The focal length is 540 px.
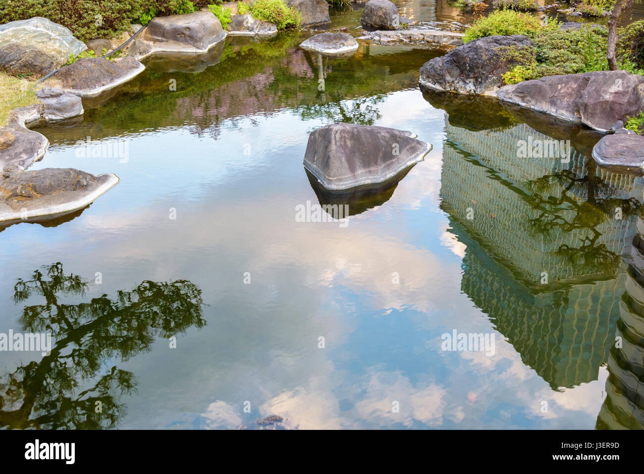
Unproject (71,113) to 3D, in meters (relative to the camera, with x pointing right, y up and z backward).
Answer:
(-8.22, 4.04, -17.62)

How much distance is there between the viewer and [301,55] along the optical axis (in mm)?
24906

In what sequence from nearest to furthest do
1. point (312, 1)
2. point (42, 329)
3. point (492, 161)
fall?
point (42, 329) < point (492, 161) < point (312, 1)

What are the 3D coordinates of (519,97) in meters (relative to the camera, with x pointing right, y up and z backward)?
(6.69, 4.72, -18.19)

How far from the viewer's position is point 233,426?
23.4 ft

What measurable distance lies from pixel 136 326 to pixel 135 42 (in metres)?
19.0

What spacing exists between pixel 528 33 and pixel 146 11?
17.1 meters

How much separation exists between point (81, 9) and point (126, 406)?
1971 cm

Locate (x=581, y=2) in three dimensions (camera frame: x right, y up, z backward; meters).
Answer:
(16.75, 15.14, -34.69)

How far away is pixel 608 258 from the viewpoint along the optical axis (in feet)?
35.2

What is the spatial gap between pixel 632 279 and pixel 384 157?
6112 mm

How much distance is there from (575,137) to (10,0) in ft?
67.6

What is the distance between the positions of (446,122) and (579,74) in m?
4.21

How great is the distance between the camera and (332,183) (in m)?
12.8

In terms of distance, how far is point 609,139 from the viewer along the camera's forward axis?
14656 mm

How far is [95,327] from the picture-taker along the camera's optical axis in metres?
8.93

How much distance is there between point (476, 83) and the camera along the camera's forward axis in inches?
762

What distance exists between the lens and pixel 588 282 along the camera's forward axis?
33.5 feet

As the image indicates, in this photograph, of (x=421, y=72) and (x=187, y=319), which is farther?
(x=421, y=72)

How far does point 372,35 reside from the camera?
2745cm

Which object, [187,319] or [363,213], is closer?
[187,319]

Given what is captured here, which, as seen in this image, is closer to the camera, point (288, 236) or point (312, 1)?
point (288, 236)
